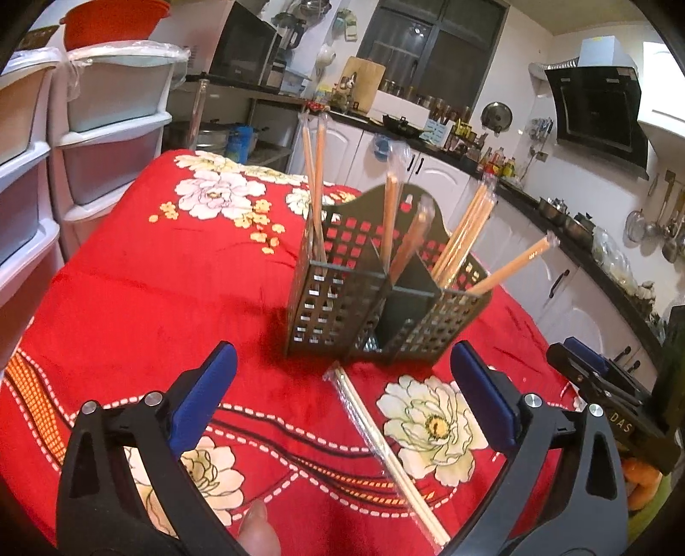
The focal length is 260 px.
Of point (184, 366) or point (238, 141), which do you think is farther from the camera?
point (238, 141)

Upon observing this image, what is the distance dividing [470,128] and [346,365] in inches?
93.05

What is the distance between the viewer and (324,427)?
0.185m

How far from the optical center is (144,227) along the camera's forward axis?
0.955 feet

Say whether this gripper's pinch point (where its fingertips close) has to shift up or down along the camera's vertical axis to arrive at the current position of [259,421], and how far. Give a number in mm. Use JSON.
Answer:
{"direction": "down", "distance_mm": 79}

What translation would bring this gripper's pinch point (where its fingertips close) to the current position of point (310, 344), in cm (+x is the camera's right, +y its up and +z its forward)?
(-2.8, -3.0, 10.2)

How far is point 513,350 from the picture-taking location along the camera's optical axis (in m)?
0.340

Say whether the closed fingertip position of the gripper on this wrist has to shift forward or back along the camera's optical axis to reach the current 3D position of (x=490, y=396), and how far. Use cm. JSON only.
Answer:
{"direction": "back", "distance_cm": 5.9}

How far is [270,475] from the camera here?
5.49 inches

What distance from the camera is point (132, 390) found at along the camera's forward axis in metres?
0.143

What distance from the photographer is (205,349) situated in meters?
0.203

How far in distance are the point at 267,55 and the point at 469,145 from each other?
1809mm

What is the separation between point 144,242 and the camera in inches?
10.65

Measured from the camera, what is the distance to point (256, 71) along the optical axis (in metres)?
0.751

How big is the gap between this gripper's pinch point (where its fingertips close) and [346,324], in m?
0.092

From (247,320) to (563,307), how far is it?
96.7 centimetres

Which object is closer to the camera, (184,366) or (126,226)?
(184,366)

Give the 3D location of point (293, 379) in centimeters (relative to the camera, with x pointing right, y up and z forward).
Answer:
(-4.2, -9.2, 21.3)

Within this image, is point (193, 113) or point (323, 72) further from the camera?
point (323, 72)

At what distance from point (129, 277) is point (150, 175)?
0.292 metres

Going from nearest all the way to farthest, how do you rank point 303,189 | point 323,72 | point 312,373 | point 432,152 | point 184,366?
1. point 184,366
2. point 312,373
3. point 303,189
4. point 432,152
5. point 323,72

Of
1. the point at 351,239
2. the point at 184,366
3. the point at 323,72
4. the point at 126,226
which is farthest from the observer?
the point at 323,72

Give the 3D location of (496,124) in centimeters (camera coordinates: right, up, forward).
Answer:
(138.0, 132.3, 178.2)

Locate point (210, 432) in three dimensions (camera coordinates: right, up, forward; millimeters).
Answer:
(-96, -117, 150)

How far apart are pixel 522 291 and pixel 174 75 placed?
4.672 ft

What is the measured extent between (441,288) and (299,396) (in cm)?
14.9

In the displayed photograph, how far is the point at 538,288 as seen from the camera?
0.830 metres
